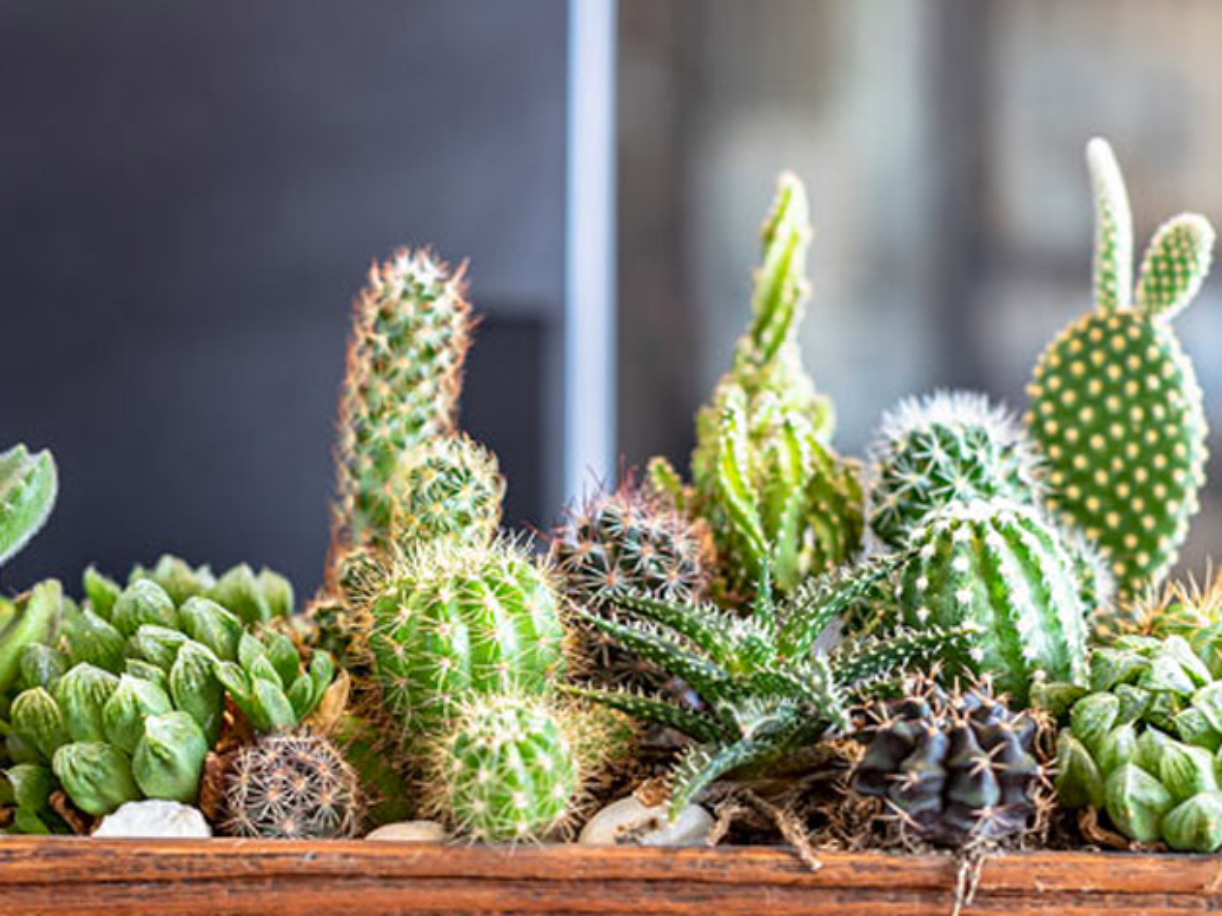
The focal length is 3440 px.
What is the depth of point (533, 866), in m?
0.546
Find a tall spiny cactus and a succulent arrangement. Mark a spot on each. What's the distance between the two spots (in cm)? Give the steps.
Tall spiny cactus: pixel (1128, 394), depth: about 66.0 cm
Succulent arrangement: pixel (576, 628), depth: about 60.2 cm
Offset in the image plane: about 11.6 cm
Depth offset = 66.0 - 60.2 = 5.8 cm
Straight-line distance = sqrt(offset in the image plane^2 + depth offset^2) = sqrt(11.6^2 + 5.8^2) = 13.0 cm
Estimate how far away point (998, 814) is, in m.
0.544
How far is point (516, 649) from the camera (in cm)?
57.5
